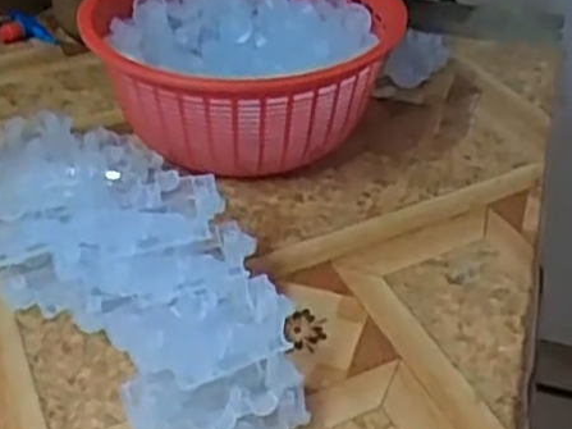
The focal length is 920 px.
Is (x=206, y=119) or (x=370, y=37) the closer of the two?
(x=206, y=119)

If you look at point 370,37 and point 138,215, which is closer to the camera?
point 138,215

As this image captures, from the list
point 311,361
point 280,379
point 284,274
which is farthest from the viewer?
point 284,274

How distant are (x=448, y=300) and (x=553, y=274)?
3.608 ft

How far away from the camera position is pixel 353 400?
0.399 meters

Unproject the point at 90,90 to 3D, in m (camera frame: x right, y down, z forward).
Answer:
(-0.137, -0.087, 0.639)

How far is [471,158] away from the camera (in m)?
0.577

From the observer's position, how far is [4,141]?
21.88 inches

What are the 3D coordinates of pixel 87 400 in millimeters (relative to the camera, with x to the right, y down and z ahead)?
(-86, 80, 396)

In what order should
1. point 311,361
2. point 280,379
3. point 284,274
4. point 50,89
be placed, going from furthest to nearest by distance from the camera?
point 50,89
point 284,274
point 311,361
point 280,379

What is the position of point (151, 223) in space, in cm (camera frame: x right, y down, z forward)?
(-6.3, 0.4, 42.7)

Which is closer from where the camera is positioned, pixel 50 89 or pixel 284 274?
pixel 284 274

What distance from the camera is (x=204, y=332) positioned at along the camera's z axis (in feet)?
1.251

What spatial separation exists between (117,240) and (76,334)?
4.8 cm

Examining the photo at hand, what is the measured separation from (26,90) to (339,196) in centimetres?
25.0

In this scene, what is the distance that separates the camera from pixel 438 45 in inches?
27.90

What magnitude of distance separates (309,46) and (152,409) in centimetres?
30.1

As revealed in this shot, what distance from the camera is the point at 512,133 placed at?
1.972 feet

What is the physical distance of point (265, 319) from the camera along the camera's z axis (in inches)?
15.37

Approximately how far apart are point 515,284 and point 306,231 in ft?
0.375

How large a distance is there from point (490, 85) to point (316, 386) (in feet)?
1.110

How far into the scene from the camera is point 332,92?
20.03 inches

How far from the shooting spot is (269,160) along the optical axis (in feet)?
1.764
